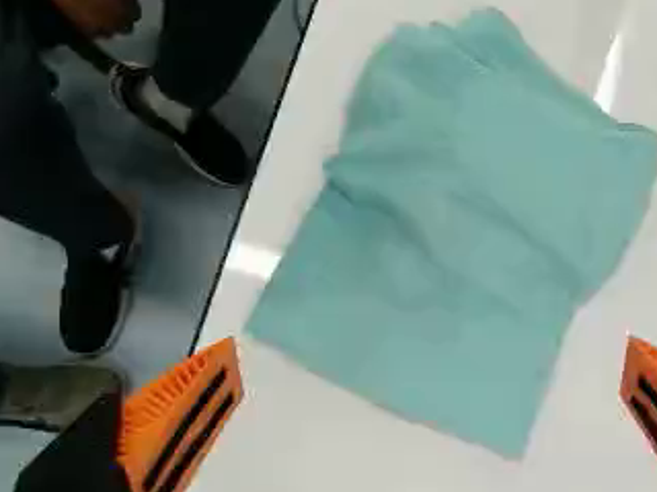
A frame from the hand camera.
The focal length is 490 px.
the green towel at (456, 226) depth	26.6 cm
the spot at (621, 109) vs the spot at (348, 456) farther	the spot at (621, 109)
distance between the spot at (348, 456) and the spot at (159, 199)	93.1 cm
